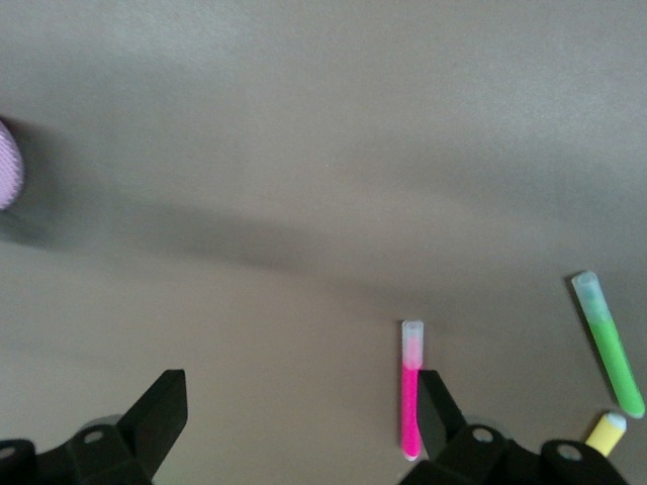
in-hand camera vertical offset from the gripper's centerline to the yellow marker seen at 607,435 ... 0.101 meters down
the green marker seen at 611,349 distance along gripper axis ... 0.119 meters
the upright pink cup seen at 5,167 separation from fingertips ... 0.254 meters
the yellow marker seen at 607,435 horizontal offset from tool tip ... 0.234 meters right
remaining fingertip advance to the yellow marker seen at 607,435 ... 0.138 meters
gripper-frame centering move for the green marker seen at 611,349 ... 0.218 meters right and 0.023 meters down
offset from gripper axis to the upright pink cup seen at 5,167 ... 0.205 meters left and 0.107 meters up
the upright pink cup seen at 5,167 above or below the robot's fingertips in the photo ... above
